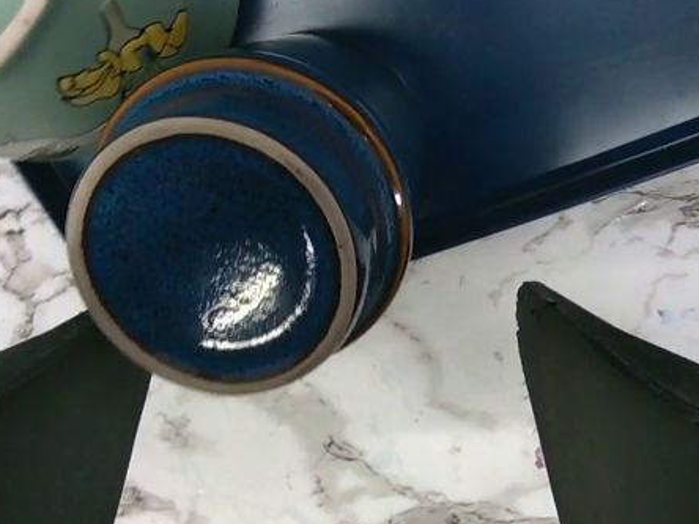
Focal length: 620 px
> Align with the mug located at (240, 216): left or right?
Going by the photo, left.
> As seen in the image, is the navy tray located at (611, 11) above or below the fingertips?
The navy tray located at (611, 11) appears above the fingertips in the image.
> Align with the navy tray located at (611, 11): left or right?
Going by the photo, right.
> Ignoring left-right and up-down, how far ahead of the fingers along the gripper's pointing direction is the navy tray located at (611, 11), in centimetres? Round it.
5 cm along the approach axis.
